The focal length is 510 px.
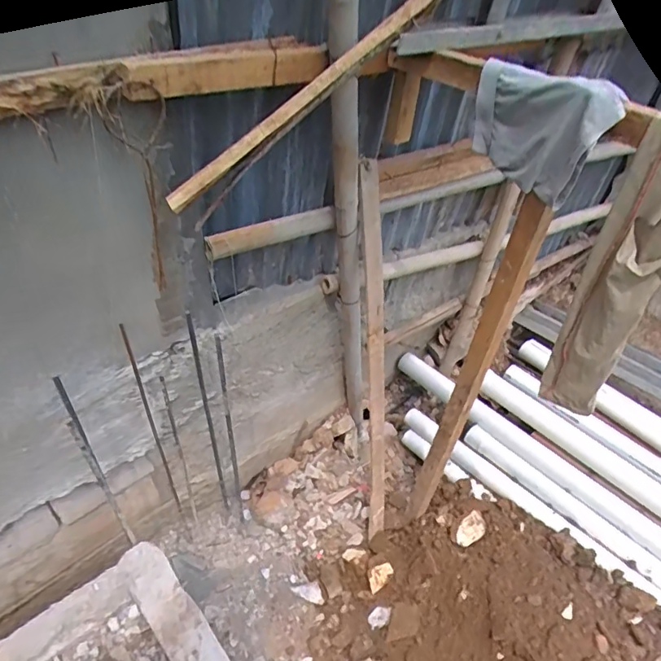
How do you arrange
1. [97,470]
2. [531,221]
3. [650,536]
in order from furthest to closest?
[650,536] → [97,470] → [531,221]

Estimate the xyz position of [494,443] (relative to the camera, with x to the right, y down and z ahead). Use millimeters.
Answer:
(552, 379, 1703)

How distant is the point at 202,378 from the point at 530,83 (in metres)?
0.977

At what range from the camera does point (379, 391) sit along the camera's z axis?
145.1 cm

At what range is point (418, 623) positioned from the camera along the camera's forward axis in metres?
1.390

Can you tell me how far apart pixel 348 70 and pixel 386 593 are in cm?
135.2

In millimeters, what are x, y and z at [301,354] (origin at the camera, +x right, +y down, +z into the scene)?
(-88, 73, 1546)

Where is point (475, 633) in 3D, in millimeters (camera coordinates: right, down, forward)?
(372, 776, 1296)

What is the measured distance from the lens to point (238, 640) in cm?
142.7

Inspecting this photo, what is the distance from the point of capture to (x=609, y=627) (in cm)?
131.1

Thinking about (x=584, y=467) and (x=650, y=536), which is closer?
(x=650, y=536)

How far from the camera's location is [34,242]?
859mm

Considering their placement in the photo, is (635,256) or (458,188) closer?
(635,256)

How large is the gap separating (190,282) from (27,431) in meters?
0.462

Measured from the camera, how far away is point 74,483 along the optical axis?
3.914 feet

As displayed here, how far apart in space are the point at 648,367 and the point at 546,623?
1125mm

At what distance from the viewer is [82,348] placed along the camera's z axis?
104.4 cm

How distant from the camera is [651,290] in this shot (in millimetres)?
833

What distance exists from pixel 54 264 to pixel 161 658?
85.3cm

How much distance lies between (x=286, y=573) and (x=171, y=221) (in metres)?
1.155

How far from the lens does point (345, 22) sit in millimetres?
848

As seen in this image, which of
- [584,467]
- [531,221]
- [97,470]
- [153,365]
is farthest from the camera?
[584,467]

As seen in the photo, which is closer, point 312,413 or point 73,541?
point 73,541
